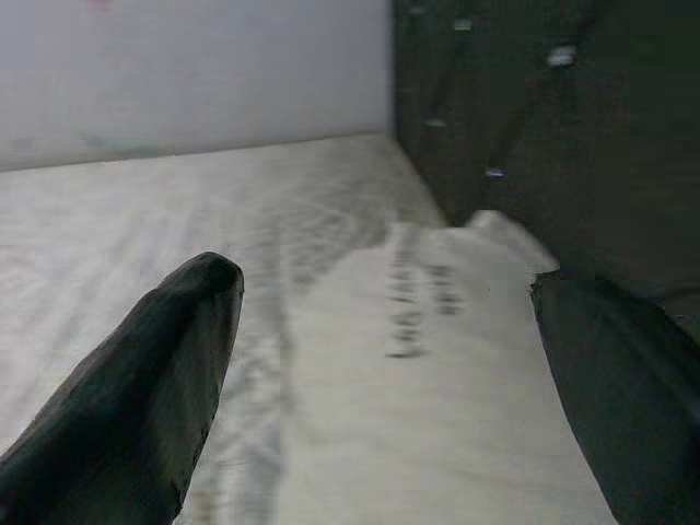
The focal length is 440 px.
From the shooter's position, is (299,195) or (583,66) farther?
(299,195)

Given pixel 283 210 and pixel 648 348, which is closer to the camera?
pixel 648 348

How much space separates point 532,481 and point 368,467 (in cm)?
11.5

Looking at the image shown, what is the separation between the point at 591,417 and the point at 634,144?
358 millimetres

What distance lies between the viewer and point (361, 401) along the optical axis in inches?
15.09

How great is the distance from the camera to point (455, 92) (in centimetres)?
75.0

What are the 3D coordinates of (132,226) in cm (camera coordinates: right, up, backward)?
(-46.6, 6.8, -95.8)

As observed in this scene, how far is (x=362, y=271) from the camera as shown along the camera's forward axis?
55.7 centimetres

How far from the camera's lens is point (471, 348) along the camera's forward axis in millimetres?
379

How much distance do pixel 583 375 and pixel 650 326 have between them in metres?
0.017

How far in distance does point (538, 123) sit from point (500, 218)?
128 mm

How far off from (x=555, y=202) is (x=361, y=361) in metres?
0.277

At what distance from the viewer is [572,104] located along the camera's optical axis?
436 millimetres

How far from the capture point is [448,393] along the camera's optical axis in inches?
13.77

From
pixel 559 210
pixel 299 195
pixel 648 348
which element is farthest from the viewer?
pixel 299 195

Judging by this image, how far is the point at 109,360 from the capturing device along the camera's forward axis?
6.1cm

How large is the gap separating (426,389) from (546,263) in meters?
0.231

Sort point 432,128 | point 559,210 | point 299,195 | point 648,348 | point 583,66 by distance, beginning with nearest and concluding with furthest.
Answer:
point 648,348 → point 583,66 → point 559,210 → point 432,128 → point 299,195

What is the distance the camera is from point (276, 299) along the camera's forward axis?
0.738 meters

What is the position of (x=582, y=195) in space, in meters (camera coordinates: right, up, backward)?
(0.230, 0.062, -0.440)

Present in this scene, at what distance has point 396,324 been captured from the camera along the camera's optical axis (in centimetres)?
43.0

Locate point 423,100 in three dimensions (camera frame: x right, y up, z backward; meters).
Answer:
(0.156, 0.333, -0.937)

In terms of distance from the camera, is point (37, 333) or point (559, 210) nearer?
point (559, 210)
